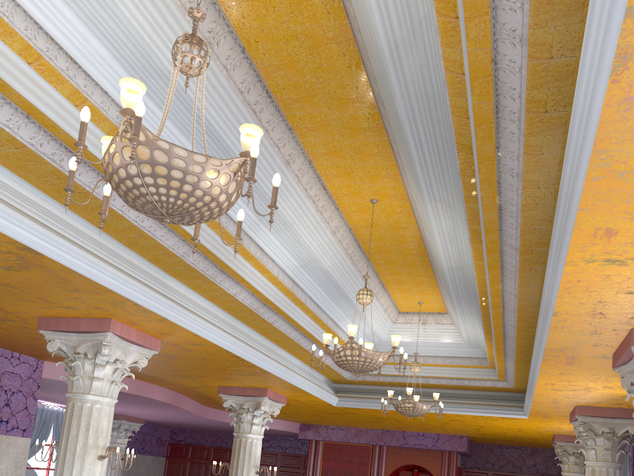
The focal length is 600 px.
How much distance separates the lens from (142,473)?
63.7 feet

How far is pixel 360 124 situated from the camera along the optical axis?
604 centimetres

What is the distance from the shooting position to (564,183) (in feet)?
11.0

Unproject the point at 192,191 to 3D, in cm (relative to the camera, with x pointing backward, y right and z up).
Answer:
(-301, -59, 21)

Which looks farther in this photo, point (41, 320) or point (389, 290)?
point (389, 290)

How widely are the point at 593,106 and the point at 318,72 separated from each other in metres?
3.11

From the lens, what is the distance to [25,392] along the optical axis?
10141mm

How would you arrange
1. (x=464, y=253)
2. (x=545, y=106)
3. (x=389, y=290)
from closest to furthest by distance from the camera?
(x=545, y=106)
(x=464, y=253)
(x=389, y=290)

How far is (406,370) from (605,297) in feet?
25.1

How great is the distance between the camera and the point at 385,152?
6439 mm

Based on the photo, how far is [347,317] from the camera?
1029cm

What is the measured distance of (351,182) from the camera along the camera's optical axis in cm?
707

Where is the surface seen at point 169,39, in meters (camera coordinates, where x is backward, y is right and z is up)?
(-4.70, -1.03, 1.33)

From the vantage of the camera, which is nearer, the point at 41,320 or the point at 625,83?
the point at 625,83

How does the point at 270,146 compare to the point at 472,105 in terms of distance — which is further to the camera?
the point at 270,146

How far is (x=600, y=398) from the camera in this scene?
8588 mm

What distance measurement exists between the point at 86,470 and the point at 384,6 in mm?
5775

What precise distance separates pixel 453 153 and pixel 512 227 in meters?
0.76

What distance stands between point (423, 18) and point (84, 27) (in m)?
2.20

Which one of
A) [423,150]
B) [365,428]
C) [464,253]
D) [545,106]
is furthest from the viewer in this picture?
[365,428]

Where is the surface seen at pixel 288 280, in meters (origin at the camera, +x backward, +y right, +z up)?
(-8.14, -0.38, -0.56)

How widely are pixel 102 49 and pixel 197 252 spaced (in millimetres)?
2418

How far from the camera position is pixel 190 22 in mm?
4777
